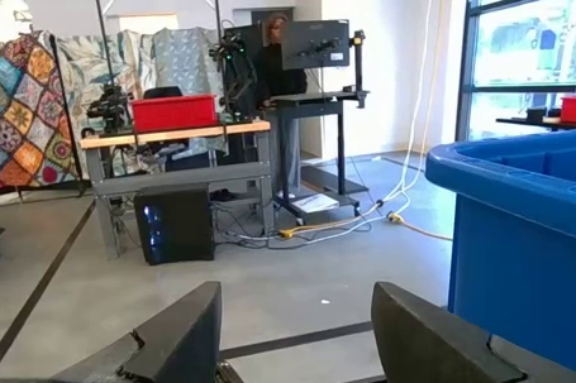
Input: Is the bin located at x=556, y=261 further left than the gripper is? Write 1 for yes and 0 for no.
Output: 0
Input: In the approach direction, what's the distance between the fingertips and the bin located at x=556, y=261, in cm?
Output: Approx. 6.5 centimetres
